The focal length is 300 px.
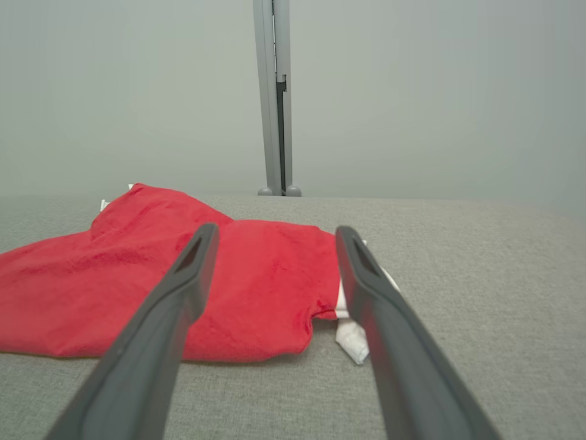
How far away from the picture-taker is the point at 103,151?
74.9cm

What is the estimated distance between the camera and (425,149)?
669 millimetres

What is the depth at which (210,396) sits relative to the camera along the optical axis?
0.187 m

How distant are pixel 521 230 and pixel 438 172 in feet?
1.205

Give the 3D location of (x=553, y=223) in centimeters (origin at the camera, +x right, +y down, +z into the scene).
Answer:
(32.2, 0.4, 37.0)

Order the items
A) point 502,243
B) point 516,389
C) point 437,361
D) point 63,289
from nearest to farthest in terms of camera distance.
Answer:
point 437,361 → point 516,389 → point 63,289 → point 502,243

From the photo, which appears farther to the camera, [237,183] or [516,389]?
[237,183]

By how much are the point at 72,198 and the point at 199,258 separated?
51.3cm

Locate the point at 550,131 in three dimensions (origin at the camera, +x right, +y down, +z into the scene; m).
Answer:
(0.530, -0.183, 0.611)

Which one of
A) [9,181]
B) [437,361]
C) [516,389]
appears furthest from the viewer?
[9,181]

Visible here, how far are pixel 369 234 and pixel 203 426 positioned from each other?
0.802 ft

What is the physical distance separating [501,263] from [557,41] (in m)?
0.519

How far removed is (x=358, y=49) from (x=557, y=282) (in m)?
0.519

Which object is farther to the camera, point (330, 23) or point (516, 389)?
point (330, 23)

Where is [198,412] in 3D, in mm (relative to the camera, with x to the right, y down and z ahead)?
(-58, 119, 179)

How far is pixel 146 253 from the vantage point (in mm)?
266

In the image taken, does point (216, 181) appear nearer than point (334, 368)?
No

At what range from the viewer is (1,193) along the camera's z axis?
2.839 feet

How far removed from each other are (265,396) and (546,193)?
2.563 ft

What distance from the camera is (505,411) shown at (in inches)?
7.08

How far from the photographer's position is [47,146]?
76.1cm

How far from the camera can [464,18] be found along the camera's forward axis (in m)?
0.537

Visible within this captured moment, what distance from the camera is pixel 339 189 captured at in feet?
2.451
